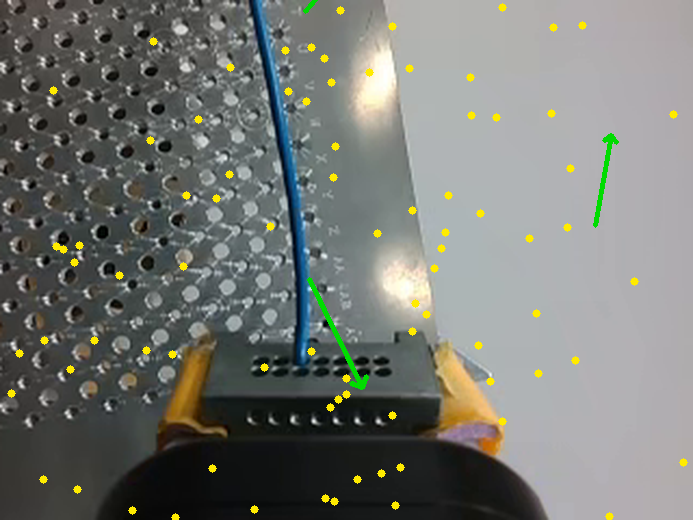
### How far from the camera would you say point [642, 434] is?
42.6 centimetres

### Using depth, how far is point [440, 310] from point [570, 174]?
11.6 centimetres

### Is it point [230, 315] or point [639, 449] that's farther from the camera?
Point [639, 449]

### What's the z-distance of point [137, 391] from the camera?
33.7 centimetres

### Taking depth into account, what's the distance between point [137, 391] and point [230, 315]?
6.3 centimetres

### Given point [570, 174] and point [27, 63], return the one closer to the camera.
Point [27, 63]

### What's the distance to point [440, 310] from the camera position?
39.0 centimetres

